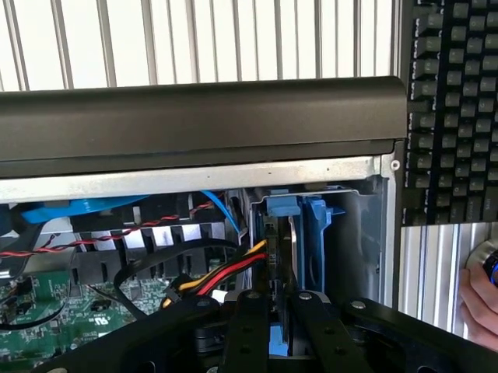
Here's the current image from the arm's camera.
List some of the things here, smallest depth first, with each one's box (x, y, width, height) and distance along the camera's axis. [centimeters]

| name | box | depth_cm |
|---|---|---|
| blue plastic drive bracket | [266, 190, 35, 27] | 15.6 |
| blue plastic drive bracket | [303, 197, 42, 95] | 18.5 |
| black keyboard | [402, 0, 96, 225] | 29.6 |
| green circuit board | [0, 272, 166, 101] | 30.6 |

